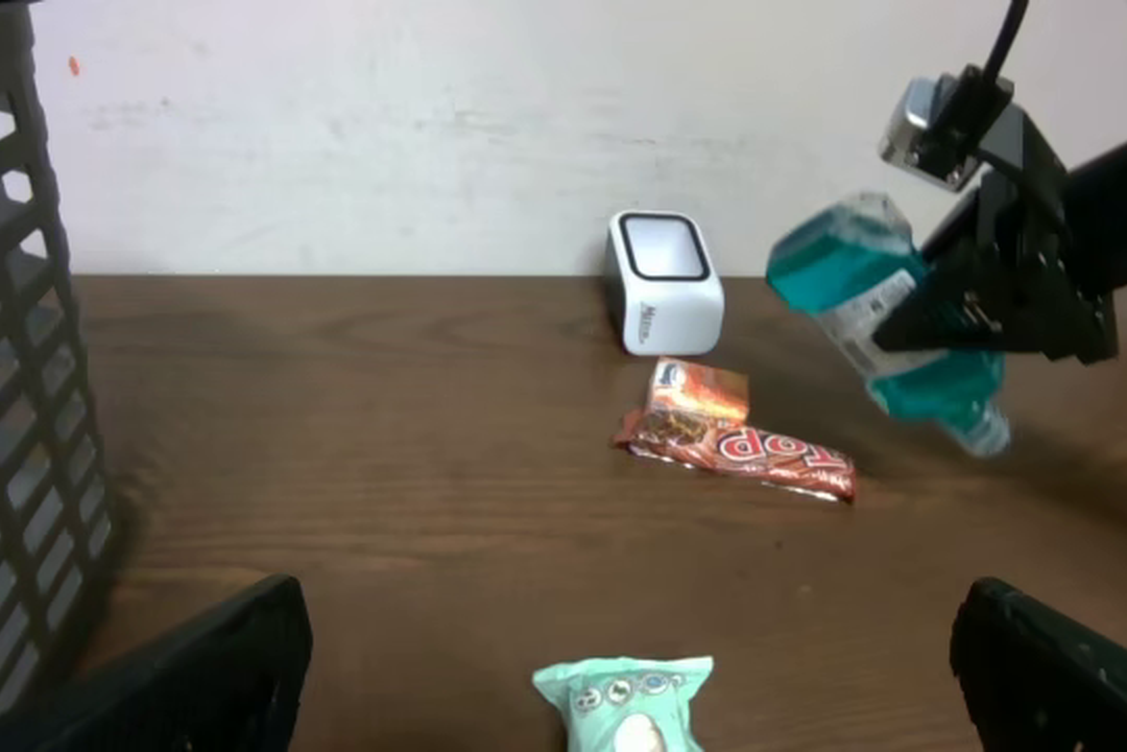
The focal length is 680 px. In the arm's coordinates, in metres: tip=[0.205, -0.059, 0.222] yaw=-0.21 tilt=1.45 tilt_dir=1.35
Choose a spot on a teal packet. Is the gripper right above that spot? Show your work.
Teal packet: at (618, 698)
Going straight down, the gripper lands: below the picture
Offset right in the picture: about 0.029 m
Offset up in the picture: about 0.113 m
Picture right, in the arm's axes = (cos(yaw), sin(yaw)) = (cos(-0.21), sin(-0.21)) = (0.978, -0.208)
Picture up, in the arm's axes = (-sin(yaw), cos(yaw)) = (0.208, 0.978)
Move = offset right * picture right + offset up * picture up = 0.029 * (0.978, -0.208) + 0.113 * (0.208, 0.978) = (0.052, 0.104) m
New position = tip + move = (0.205, -0.059) + (0.052, 0.104) = (0.257, 0.045) m
Distance to move = sqrt(0.052^2 + 0.104^2) = 0.116 m
Lined up (within 0.02 m)? 0.116 >= 0.02, so no
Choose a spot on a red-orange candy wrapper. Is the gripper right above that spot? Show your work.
Red-orange candy wrapper: at (693, 439)
Going straight down, the gripper lands: below the picture
Offset right in the picture: about 0.080 m
Offset up in the picture: about 0.319 m
Picture right, in the arm's axes = (cos(yaw), sin(yaw)) = (cos(-0.21), sin(-0.21)) = (0.978, -0.208)
Picture up, in the arm's axes = (-sin(yaw), cos(yaw)) = (0.208, 0.978)
Move = offset right * picture right + offset up * picture up = 0.080 * (0.978, -0.208) + 0.319 * (0.208, 0.978) = (0.145, 0.295) m
New position = tip + move = (0.205, -0.059) + (0.145, 0.295) = (0.350, 0.236) m
Distance to move = sqrt(0.145^2 + 0.295^2) = 0.329 m
Lined up (within 0.02 m)? 0.329 >= 0.02, so no
